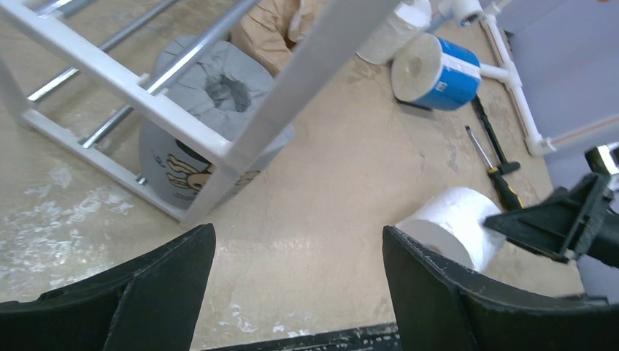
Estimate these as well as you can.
To separate the white roll located at (x=444, y=226) from the gripper, is it good advice to move the white roll located at (x=444, y=226) toward the camera image's right?
yes
If someone viewed this photo upside down, would the white roll located at (x=444, y=226) look higher than the blue-white roll located at (x=435, y=69) to them?
yes
